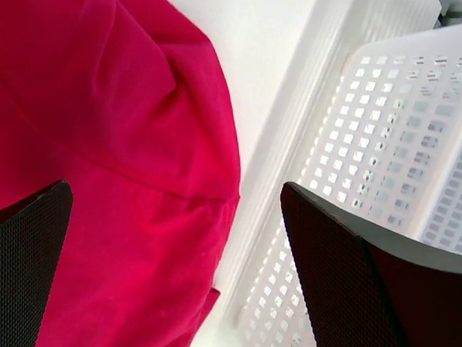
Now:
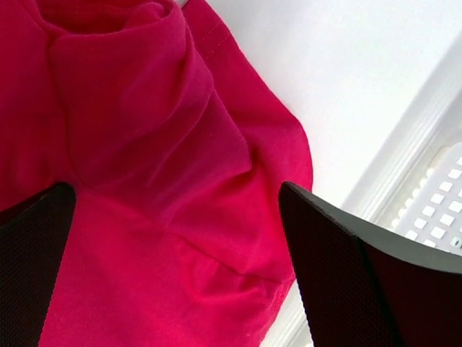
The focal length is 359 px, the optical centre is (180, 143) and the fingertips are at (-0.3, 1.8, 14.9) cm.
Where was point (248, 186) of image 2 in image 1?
[176, 106]
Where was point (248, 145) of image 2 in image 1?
[167, 60]
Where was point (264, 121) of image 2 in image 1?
[176, 39]
